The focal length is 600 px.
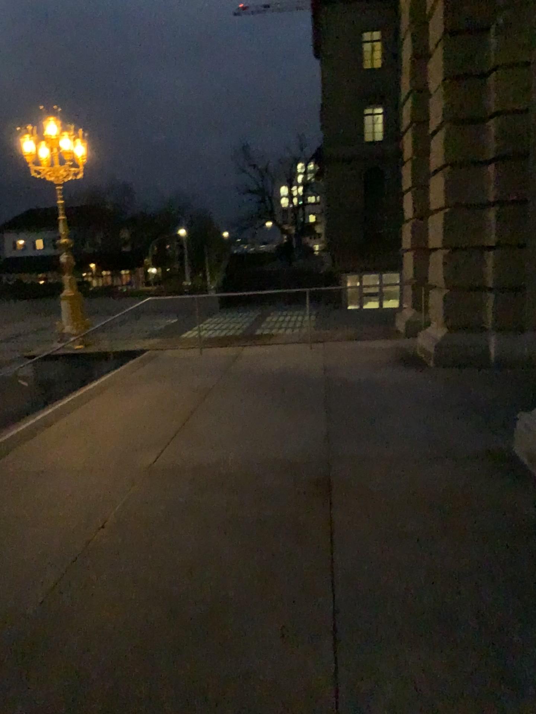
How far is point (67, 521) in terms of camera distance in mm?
3576

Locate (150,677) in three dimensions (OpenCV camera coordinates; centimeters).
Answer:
(-43, 123, 223)

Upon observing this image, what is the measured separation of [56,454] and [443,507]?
3048 millimetres

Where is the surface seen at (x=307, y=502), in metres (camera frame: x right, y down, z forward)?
(0.25, 0.95, 3.69)

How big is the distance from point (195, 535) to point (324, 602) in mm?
952

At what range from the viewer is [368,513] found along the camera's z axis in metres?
3.48

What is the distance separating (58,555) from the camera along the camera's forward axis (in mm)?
3184

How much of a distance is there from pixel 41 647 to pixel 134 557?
0.72 m

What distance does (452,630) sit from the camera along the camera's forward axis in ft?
7.89

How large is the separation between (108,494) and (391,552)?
1.92 meters

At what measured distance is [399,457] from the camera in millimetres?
4332

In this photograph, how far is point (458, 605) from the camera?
8.41ft

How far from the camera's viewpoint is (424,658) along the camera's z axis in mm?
2256

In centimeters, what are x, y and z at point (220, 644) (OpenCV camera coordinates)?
(-19, 119, 240)

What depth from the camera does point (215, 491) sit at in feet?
12.9

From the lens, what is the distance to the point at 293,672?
2225 millimetres
